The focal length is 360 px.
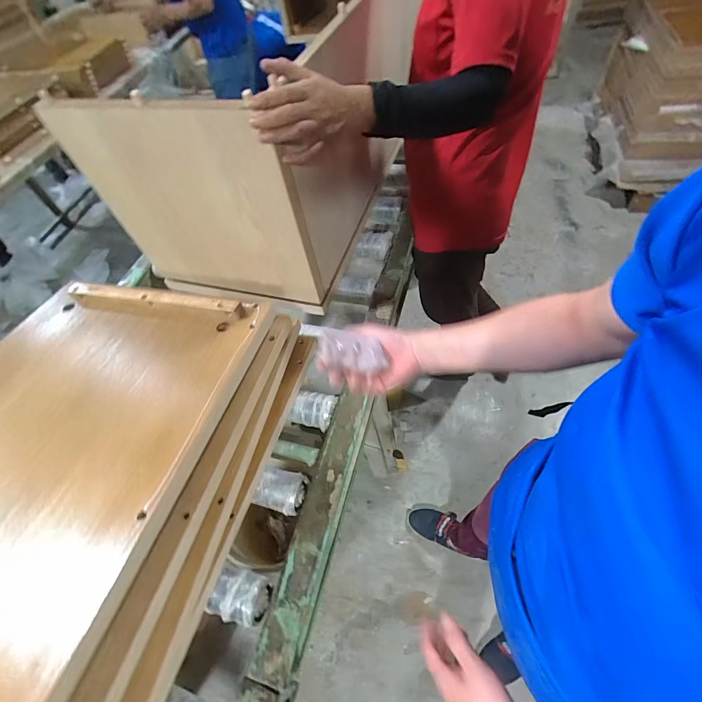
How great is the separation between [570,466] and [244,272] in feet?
2.02

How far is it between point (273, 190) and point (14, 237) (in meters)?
2.40

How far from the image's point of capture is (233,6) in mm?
1386

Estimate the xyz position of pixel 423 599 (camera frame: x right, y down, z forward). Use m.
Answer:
(0.218, 0.743, 1.089)

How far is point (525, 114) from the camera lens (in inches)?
27.82

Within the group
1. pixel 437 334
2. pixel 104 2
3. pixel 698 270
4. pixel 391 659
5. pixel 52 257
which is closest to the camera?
pixel 698 270

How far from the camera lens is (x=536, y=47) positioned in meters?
0.62

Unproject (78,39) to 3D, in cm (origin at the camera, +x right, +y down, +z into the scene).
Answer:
(-108.4, -124.3, 145.2)

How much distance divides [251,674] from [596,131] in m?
2.67

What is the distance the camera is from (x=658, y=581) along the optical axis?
18.0 centimetres

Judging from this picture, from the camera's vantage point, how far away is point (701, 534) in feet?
0.55

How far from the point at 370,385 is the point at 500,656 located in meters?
0.96

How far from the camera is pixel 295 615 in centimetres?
49.2

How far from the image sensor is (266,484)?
58.7 cm

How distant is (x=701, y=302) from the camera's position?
189 mm

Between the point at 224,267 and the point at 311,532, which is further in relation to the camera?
the point at 224,267

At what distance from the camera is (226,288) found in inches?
30.66

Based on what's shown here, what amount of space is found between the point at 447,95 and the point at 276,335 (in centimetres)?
43.4

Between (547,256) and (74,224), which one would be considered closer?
(547,256)

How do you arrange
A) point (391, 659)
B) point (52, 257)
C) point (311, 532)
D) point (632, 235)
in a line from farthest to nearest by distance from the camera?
point (52, 257) > point (632, 235) > point (391, 659) > point (311, 532)

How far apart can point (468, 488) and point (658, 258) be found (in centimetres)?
116.1

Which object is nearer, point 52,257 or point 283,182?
point 283,182

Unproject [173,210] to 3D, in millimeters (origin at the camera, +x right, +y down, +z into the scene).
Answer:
(-306, -241, 626)
